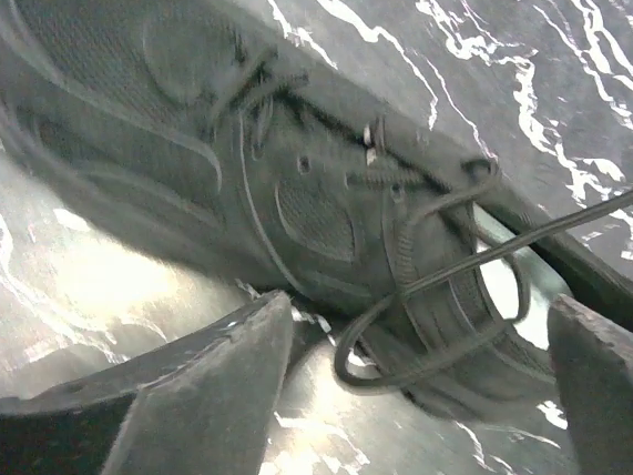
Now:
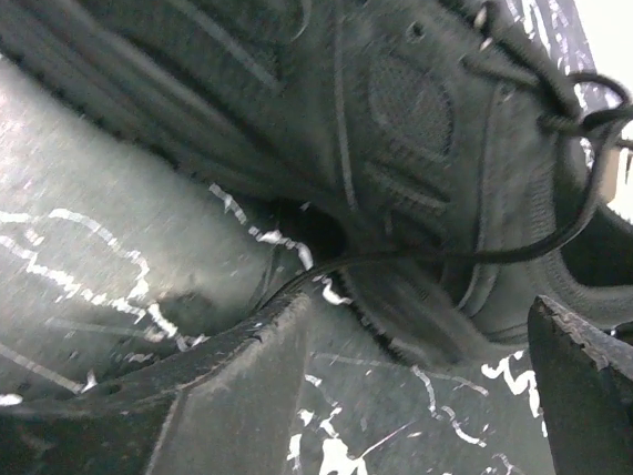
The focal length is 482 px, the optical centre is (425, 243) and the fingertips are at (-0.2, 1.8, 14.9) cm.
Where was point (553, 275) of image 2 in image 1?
[505, 344]
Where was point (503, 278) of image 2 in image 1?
[453, 348]
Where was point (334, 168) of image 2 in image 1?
[279, 273]
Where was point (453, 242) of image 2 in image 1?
[393, 317]
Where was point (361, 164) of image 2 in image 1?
[296, 270]
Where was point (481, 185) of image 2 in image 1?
[391, 274]
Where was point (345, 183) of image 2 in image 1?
[291, 283]
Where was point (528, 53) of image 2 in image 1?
[411, 157]
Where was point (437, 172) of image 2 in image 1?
[351, 270]
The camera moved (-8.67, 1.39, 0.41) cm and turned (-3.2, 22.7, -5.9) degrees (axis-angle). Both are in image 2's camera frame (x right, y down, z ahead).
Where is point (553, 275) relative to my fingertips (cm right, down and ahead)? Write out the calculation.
Match in image 1: (505, 344)
Lens distortion: small
Corrected for the turn = (505, 344) rotated by (3.2, -22.7, 5.9) degrees = (302, 315)
Shift in x = 302 - 553 = -251 px
Pixels from centre = 302 - 425 = -123 px
Depth = (focal length × move right - pixels from centre × move ahead) / shift = (482 × (-8.67) - (-123) × 0.41) / (-251) = (-4178.94 - (-50.43)) / (-251) = -4128.51 / (-251) = 16.4 cm
Right of the camera = (x - centre x) × depth / focal length = (553 - 425) × 16.4 / 482 = 4.4 cm
Down from the camera = (y - centre y) × depth / focal length = (275 - 243) × 16.4 / 482 = 1.1 cm
From the fingertips = (right, down, depth) - fingertips = (4.4, 1.1, 16.4) - (-0.2, 1.8, 14.9) = (4.6, -0.7, 1.5) cm
Between the fingers? no
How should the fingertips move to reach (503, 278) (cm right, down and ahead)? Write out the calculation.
Match in image 1: (453, 348)
Lens distortion: small
Corrected for the turn = (453, 348) rotated by (3.2, -22.7, 5.9) degrees = (246, 318)
Shift in x = 246 - 503 = -257 px
Pixels from centre = 246 - 425 = -179 px
Depth = (focal length × move right - pixels from centre × move ahead) / shift = (482 × (-8.67) - (-179) × 0.41) / (-257) = (-4178.94 - (-73.39)) / (-257) = -4105.55 / (-257) = 16.0 cm
Right of the camera = (x - centre x) × depth / focal length = (503 - 425) × 16.0 / 482 = 2.6 cm
Down from the camera = (y - centre y) × depth / focal length = (278 - 243) × 16.0 / 482 = 1.2 cm
From the fingertips = (right, down, depth) - fingertips = (2.6, 1.2, 16.0) - (-0.2, 1.8, 14.9) = (2.8, -0.6, 1.1) cm
Between the fingers? maybe
